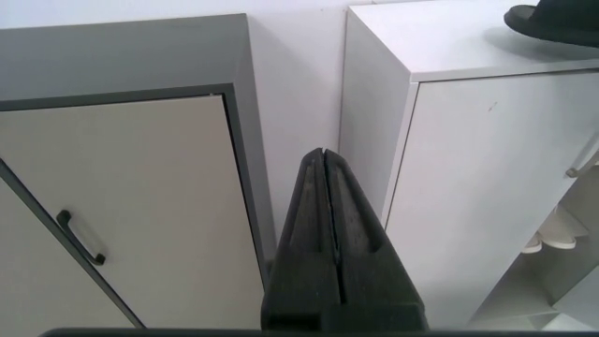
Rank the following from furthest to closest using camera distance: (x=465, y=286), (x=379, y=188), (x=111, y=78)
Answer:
(x=465, y=286) → (x=379, y=188) → (x=111, y=78)

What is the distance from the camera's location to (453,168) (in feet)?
1.274

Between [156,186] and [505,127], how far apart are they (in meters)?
0.418

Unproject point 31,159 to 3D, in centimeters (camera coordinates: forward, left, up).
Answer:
(33.2, 29.2, 1.5)

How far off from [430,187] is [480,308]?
0.504 metres

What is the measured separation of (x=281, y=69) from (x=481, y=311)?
715mm

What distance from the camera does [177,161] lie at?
34.9 cm

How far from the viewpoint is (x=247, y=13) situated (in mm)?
503

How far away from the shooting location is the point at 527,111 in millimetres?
338

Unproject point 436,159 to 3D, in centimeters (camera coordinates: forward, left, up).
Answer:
(37.5, -17.0, 1.7)

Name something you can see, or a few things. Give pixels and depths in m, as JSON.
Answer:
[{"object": "inner shelf", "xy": [562, 257], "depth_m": 0.677}]

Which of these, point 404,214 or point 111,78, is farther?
point 404,214

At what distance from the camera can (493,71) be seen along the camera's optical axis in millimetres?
302

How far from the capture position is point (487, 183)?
0.410 m

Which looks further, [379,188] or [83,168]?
[379,188]

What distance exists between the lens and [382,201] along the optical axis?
42.6 cm

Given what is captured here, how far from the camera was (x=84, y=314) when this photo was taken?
1.849ft

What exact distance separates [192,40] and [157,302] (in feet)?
1.492
